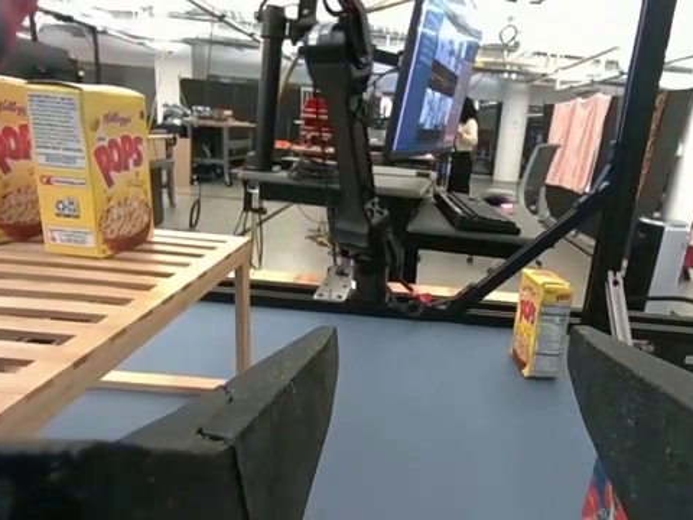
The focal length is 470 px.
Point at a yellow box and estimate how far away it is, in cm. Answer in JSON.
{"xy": [88, 130], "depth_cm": 32.2}
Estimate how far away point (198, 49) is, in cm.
501.6
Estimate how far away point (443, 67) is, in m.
1.153
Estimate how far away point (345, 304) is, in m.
0.725
